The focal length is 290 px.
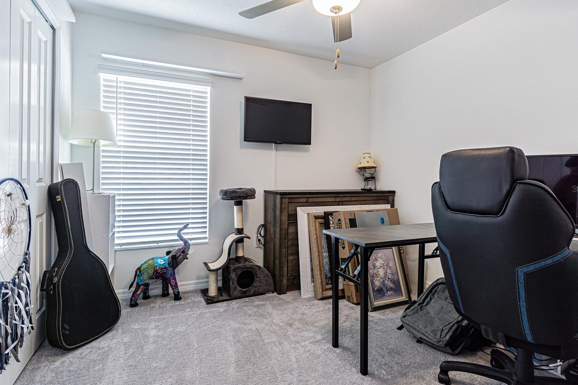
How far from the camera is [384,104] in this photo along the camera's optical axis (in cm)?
376

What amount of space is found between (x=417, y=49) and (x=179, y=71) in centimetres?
259

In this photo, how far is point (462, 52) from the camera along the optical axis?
284 centimetres

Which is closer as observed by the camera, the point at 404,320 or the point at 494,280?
the point at 494,280

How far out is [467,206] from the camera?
1321mm

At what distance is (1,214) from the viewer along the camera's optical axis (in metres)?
1.46

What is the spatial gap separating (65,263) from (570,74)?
3787 millimetres

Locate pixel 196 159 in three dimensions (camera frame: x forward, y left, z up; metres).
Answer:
(3.13, 1.00, 0.35)

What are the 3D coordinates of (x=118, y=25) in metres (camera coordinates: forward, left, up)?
(2.73, 1.62, 1.59)

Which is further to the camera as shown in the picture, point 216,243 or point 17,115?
point 216,243

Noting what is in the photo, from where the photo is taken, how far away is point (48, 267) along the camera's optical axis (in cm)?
211

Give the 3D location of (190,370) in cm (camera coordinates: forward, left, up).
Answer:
(180, 61, -109)

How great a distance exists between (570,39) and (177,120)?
10.8 ft

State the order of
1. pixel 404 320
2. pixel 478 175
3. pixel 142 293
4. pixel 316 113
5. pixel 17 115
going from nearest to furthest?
pixel 478 175
pixel 17 115
pixel 404 320
pixel 142 293
pixel 316 113

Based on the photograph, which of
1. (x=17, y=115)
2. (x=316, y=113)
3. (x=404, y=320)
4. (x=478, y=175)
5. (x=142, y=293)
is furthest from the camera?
(x=316, y=113)

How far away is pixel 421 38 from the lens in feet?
10.2

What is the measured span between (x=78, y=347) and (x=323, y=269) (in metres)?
2.09

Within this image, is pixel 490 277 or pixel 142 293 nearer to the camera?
pixel 490 277

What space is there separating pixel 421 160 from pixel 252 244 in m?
2.11

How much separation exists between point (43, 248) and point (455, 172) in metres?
2.60

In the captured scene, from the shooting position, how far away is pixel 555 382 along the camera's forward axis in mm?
1498

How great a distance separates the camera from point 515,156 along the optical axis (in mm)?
1164

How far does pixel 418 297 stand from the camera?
8.62ft
